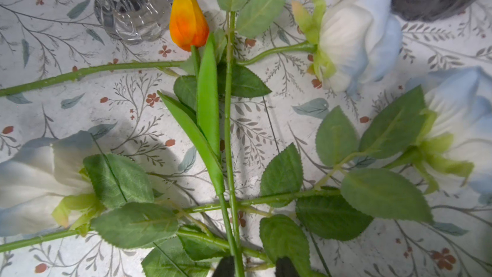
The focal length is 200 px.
If a divider were set up midway between the orange bud and the blue-white rose at <480, 133>, which compartment would the blue-white rose at <480, 133> end up in, from the camera's view: right or left? Format: JSON
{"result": "right"}
With view-space z negative in front of the camera, would the orange bud or the blue-white rose at <480, 133> have a z of smaller magnitude? Answer the orange bud or the blue-white rose at <480, 133>. Format: JSON
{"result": "the blue-white rose"}
Shove the blue-white rose at <480, 133> away from the orange bud: does it go left or right in this picture? Format: JSON
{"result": "right"}
